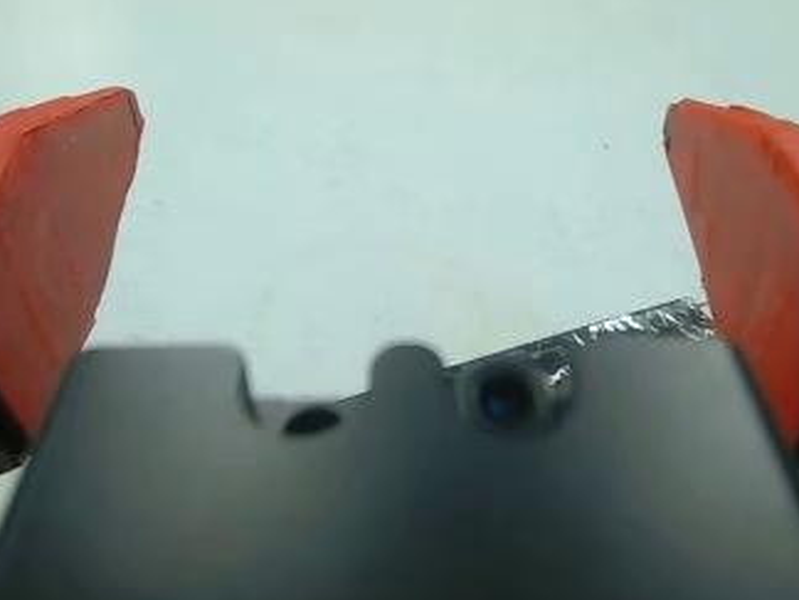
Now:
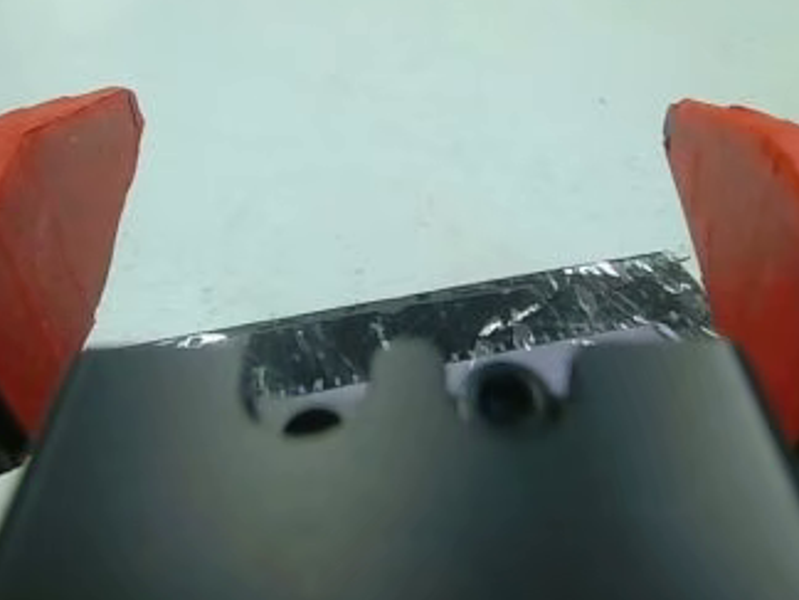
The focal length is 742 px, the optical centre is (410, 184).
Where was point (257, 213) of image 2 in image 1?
[268, 291]
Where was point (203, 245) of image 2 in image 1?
[216, 330]
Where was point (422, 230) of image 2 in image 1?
[436, 295]
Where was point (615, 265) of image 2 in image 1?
[638, 317]
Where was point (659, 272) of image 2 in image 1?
[681, 320]
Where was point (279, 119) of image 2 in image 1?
[283, 192]
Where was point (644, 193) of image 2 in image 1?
[655, 236]
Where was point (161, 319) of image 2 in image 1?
hidden
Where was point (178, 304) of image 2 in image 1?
hidden
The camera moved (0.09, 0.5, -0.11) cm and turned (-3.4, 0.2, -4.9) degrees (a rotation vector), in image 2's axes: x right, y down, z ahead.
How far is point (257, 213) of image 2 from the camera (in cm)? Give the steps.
In image 1: (268, 291)
Lens distortion: small
With the camera's turn undone = (268, 291) rotated by (3.4, -0.2, 4.9) degrees = (260, 234)
Disparity in y = 234 - 213 = 21 px
Pixels from centre = 234 - 184 = 50 px
Depth = (focal length * move down - pixels from centre * move ahead) / disparity = (742 * 0.5 - 50 * (-0.11)) / 21 = (371 - (-5.5)) / 21 = 376.5 / 21 = 17.9 cm
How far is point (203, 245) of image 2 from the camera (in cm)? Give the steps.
In image 1: (216, 330)
Lens distortion: small
With the camera's turn undone = (216, 330) rotated by (3.4, -0.2, 4.9) degrees = (205, 268)
Disparity in y = 268 - 245 = 23 px
Pixels from centre = 268 - 184 = 84 px
Depth = (focal length * move down - pixels from centre * move ahead) / disparity = (742 * 0.5 - 84 * (-0.11)) / 23 = (371 - (-9.24)) / 23 = 380.24 / 23 = 16.5 cm
